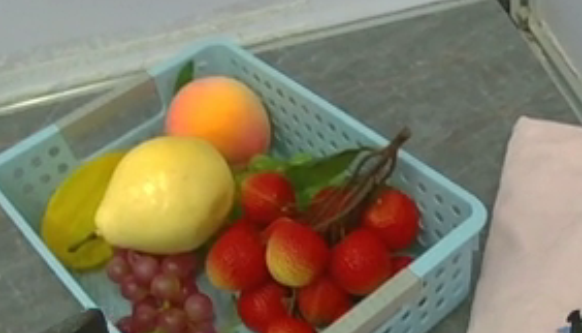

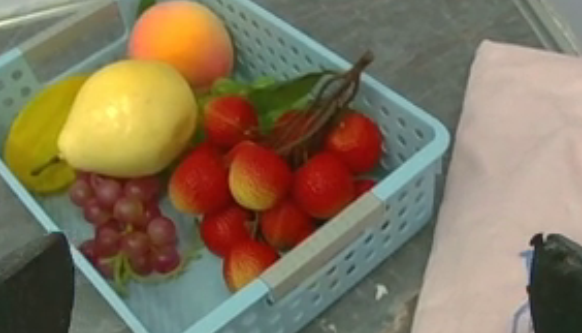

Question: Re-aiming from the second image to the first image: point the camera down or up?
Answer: up

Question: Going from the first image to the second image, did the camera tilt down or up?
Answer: down

